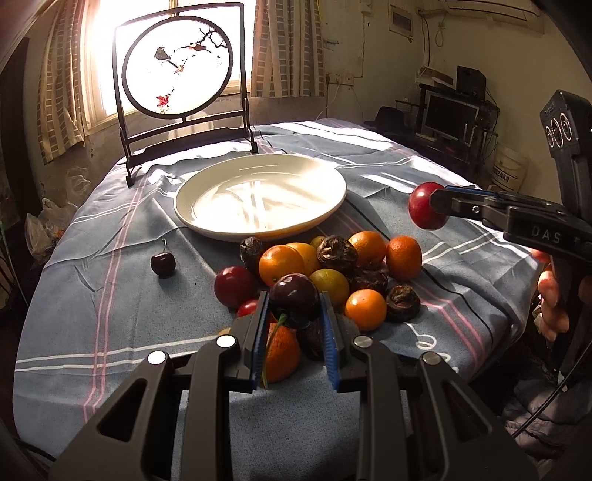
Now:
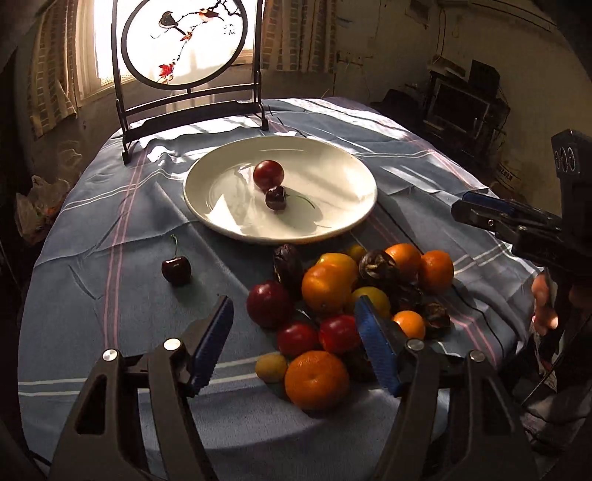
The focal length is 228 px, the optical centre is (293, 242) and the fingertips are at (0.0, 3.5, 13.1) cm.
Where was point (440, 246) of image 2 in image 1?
[413, 236]
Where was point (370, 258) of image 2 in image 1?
[325, 242]
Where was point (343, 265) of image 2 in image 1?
[302, 251]
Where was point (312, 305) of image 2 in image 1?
[267, 281]
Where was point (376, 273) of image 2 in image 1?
[332, 255]
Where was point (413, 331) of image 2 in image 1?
[368, 310]
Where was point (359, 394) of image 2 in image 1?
[311, 371]
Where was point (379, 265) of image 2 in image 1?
[334, 247]
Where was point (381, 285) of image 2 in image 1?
[339, 268]
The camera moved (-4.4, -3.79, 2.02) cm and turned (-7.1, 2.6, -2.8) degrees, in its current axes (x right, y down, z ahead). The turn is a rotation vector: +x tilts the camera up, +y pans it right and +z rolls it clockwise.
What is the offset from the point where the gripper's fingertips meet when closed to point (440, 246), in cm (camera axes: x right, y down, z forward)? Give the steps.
In image 1: (413, 236)
Lens distortion: too large to triangulate
Depth by eye ≈ 24.8 cm
Right of the camera ≈ 18.7 cm
Down from the camera ≈ 0.5 cm
From the fingertips = (right, down, depth) - fingertips = (18.7, 0.5, 24.8) - (0.0, 3.5, 13.1) = (18.7, -3.0, 11.7) cm
Between the fingers? no
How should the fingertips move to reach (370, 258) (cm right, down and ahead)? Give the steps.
In image 1: (325, 242)
Lens distortion: small
With the camera's turn undone = (325, 242) rotated by (7.1, -2.6, 2.8) degrees = (315, 215)
Disparity in x = 315 - 370 = -55 px
Pixels from centre = 315 - 293 = 22 px
Depth = (focal length * move right - pixels from centre * move ahead) / disparity = (228 * (-4.4) - 22 * 2.02) / (-55) = (-1003.2 - 44.44) / (-55) = -1047.64 / (-55) = 19.0 cm
Right of the camera ≈ 6.6 cm
Down from the camera ≈ 1.4 cm
From the fingertips = (right, down, depth) - fingertips = (6.6, 1.4, 19.0) - (0.0, 3.5, 13.1) = (6.6, -2.1, 5.9) cm
Between the fingers? no
